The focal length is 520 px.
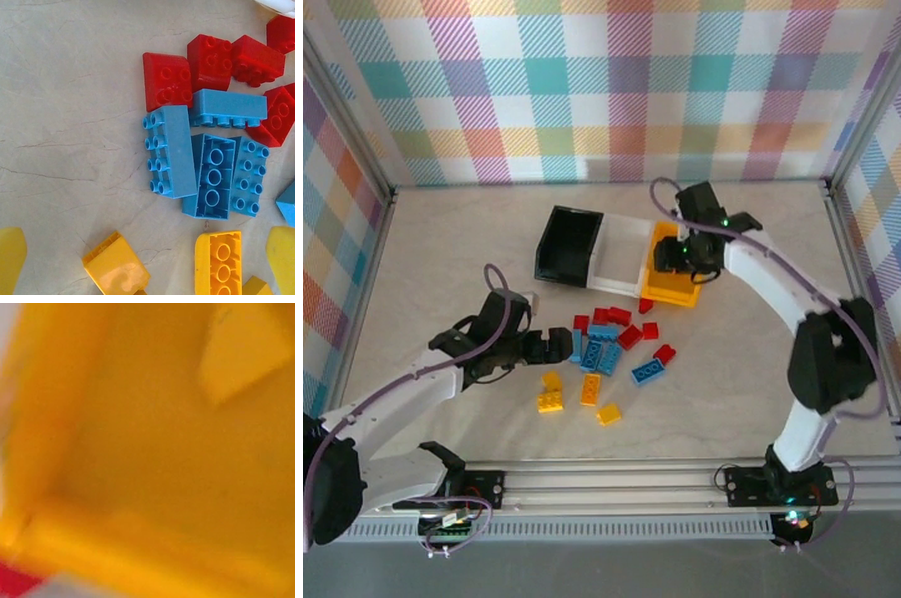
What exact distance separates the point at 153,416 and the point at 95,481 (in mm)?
38

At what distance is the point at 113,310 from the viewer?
0.223 metres

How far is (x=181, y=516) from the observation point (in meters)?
0.224

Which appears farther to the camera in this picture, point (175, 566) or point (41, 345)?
point (175, 566)

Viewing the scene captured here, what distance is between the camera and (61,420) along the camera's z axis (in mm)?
207

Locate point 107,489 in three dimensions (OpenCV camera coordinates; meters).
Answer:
(-0.018, 0.017, 0.226)

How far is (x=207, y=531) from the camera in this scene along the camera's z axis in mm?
223

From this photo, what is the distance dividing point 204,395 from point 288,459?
0.043m

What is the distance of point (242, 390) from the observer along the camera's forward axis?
211 millimetres

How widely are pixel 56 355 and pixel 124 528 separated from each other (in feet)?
0.238

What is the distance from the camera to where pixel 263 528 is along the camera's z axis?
221 mm

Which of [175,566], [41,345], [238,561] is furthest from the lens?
[238,561]

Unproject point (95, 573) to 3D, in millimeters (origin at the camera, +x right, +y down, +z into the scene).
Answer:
(-19, 45, 190)

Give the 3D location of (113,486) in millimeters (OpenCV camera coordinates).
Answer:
(-15, 16, 226)

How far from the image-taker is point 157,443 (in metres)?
0.224

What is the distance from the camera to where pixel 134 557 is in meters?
0.181

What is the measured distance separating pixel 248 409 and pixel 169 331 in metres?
0.046

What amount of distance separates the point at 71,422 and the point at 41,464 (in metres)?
0.030

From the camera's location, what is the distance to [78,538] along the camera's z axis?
0.600 ft

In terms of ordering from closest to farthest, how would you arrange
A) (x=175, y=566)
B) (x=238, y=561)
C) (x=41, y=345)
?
(x=41, y=345) < (x=175, y=566) < (x=238, y=561)

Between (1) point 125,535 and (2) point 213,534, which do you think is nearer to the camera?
(1) point 125,535

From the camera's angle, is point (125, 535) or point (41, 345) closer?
point (41, 345)

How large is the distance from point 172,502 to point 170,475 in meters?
0.011
